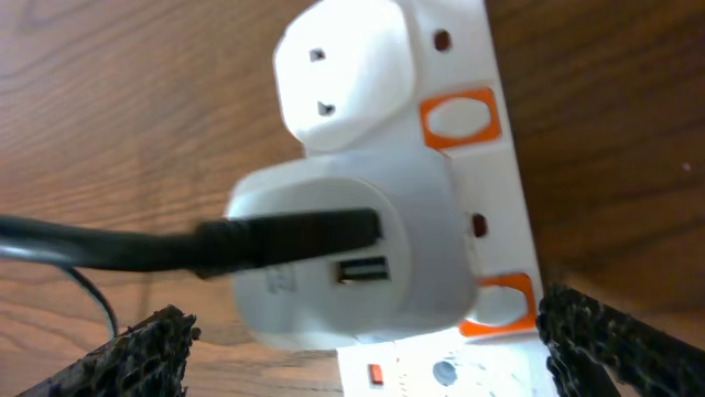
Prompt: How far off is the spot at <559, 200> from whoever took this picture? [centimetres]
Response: 11.3 centimetres

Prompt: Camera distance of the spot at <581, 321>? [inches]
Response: 3.0 inches

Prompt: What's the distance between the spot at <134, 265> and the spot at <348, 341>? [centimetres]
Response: 5.5 centimetres

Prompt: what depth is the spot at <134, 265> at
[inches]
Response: 1.7 inches

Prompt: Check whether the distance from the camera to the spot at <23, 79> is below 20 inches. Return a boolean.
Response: True

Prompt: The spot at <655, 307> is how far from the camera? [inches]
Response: 4.1 inches

